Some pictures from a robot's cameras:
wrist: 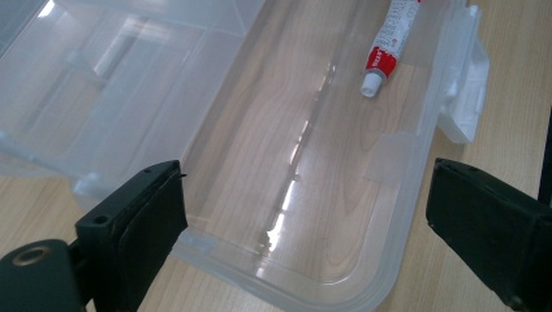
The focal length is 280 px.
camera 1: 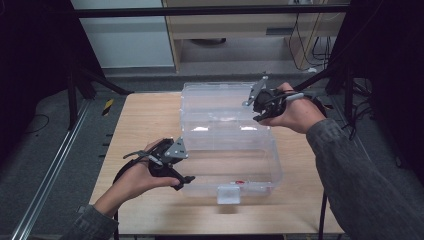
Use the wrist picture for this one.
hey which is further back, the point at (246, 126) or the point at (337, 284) the point at (246, 126)
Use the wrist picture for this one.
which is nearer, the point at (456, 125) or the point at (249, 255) the point at (456, 125)
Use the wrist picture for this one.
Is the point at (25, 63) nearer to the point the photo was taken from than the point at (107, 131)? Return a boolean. false
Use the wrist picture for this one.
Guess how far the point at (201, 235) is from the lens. 0.245 metres
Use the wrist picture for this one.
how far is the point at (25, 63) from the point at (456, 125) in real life 0.475 metres
